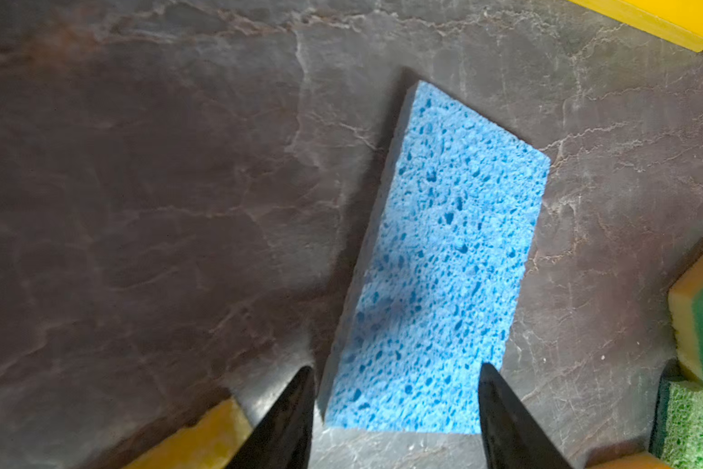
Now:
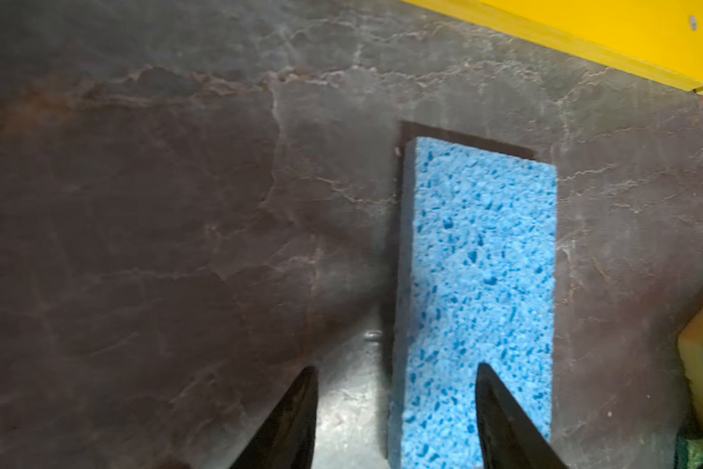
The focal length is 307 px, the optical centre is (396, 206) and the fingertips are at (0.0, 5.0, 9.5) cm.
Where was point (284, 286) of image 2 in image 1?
[310, 228]
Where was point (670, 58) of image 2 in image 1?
[685, 16]
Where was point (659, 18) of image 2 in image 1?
out of view
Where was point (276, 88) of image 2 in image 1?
[299, 30]
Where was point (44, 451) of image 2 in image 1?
[98, 371]
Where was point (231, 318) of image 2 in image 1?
[262, 257]
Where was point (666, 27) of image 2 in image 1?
out of view
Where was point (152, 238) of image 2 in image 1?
[185, 178]
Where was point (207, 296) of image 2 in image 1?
[239, 235]
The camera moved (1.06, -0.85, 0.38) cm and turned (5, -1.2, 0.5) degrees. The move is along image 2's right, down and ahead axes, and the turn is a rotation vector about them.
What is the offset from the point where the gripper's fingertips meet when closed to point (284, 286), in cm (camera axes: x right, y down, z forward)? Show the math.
Same point in image 1: (310, 228)
Lens distortion: small
Without the rotation = (310, 228) rotated by (-5, 1.2, -0.5) degrees = (316, 256)
Shift in x = 316 - 284 = 32 px
Pixels from centre = 316 - 396 = -80 px
Depth = (focal length * move right - pixels from centre * move ahead) / shift = (307 * 1.06 - (-80) * 0.38) / 32 = (325.42 - (-30.4)) / 32 = 355.82 / 32 = 11.1 cm
Right of the camera ~ -4.1 cm
Down from the camera ~ 2.7 cm
Offset = (right, down, depth) - fingertips = (-4.1, 2.7, 11.1) - (0.0, 5.0, 9.5) = (-4.1, -2.3, 1.6) cm
Between the fingers? no
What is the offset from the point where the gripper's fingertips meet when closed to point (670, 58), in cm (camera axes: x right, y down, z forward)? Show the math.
Same point in image 1: (685, 16)
Lens distortion: small, but non-square pixels can throw off triangulation
Estimated depth ~ 19.2 cm
Right of the camera ~ 17.2 cm
Down from the camera ~ -8.7 cm
Offset = (right, down, depth) - fingertips = (17.2, -8.7, 19.2) - (0.0, 5.0, 9.5) = (17.2, -13.7, 9.7) cm
Between the fingers? no
